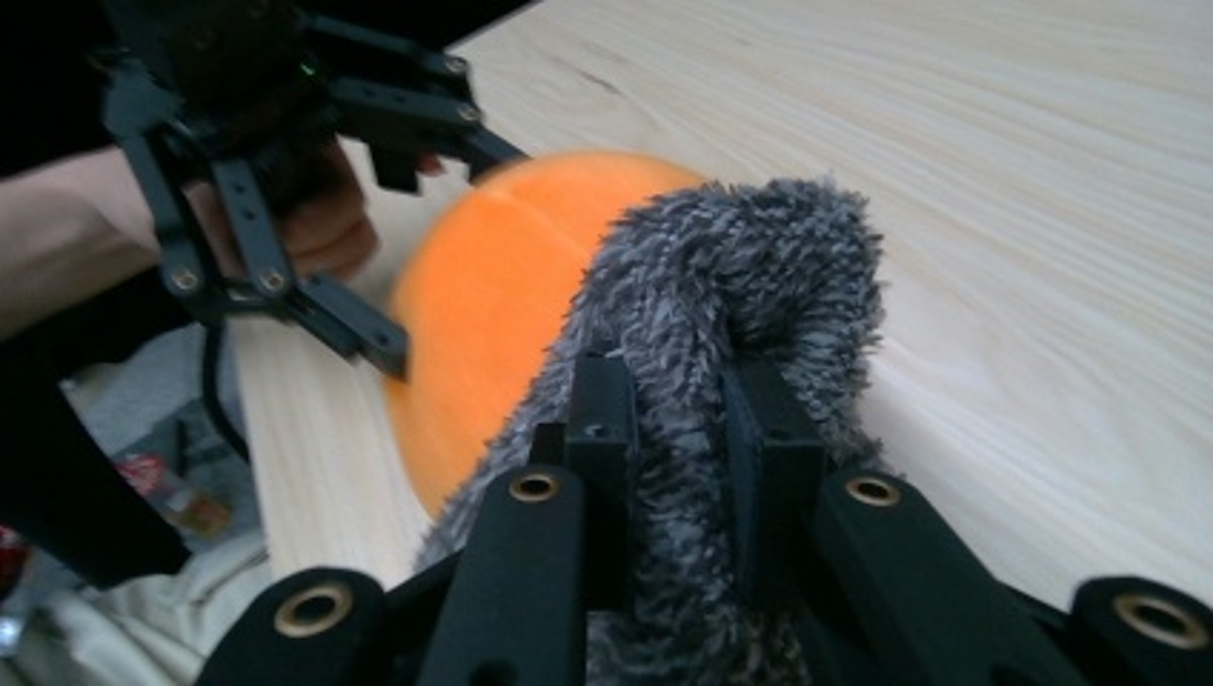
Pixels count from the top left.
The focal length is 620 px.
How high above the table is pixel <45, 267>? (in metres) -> 0.076 meters
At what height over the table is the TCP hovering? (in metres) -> 0.095 meters
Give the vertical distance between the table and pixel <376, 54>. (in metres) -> 0.114 meters
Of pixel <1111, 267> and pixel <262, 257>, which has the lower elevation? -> pixel <1111, 267>
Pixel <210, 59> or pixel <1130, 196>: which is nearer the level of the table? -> pixel <1130, 196>
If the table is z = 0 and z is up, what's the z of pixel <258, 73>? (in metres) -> 0.125 meters
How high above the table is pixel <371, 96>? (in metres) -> 0.108 meters
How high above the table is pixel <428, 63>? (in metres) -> 0.106 meters
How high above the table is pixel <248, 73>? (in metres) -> 0.126 meters
